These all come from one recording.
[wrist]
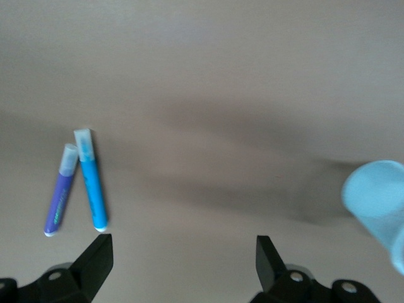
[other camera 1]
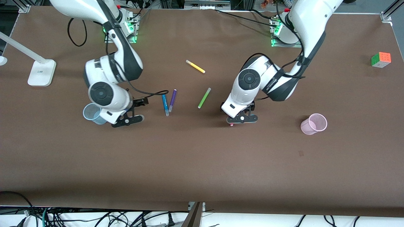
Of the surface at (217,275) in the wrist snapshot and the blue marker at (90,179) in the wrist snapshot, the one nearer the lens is the blue marker at (90,179) in the wrist snapshot.
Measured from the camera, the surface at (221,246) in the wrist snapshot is 32.8 cm away.
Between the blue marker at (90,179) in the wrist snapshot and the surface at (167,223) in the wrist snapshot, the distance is 10.8 cm.
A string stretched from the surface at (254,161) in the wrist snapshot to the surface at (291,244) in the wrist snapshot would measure 13.6 cm.
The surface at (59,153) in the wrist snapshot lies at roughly 27.5 cm from the camera.
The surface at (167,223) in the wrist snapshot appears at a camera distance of 31.3 cm.
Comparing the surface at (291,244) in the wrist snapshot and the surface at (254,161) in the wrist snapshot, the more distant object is the surface at (291,244) in the wrist snapshot.
